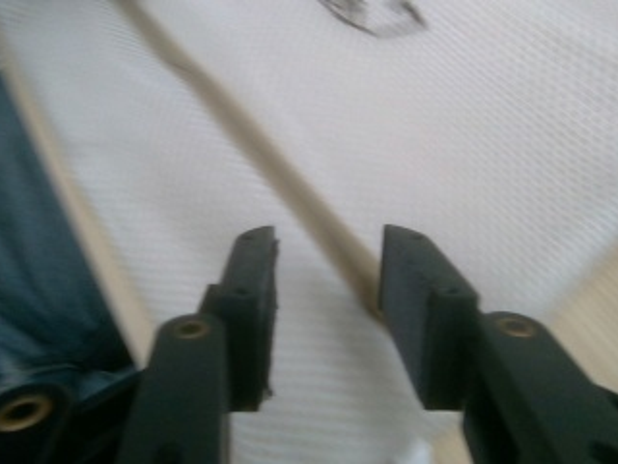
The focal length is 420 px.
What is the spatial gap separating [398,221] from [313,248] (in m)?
0.033

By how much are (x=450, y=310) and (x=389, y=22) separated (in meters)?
0.157

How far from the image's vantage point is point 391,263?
9.7cm

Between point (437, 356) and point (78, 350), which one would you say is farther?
point (78, 350)

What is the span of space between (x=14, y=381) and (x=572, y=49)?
31.0cm

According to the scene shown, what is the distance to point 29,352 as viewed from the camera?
0.772ft

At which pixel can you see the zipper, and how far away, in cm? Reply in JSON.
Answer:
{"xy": [269, 153], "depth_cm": 17.4}

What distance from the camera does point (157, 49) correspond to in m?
0.201

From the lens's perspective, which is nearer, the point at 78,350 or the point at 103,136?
the point at 103,136

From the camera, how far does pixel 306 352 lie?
141 millimetres

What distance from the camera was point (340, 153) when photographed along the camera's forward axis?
6.67 inches

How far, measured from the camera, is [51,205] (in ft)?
0.808

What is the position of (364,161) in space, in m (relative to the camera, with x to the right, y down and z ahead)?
(0.022, -0.028, 0.167)

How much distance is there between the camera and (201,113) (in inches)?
7.34

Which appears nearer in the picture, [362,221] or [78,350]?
[362,221]

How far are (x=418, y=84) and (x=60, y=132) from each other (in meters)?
0.164

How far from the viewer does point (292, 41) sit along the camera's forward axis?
0.628 ft

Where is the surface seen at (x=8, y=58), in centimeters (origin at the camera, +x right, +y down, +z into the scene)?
(-15.8, -9.1, 21.2)
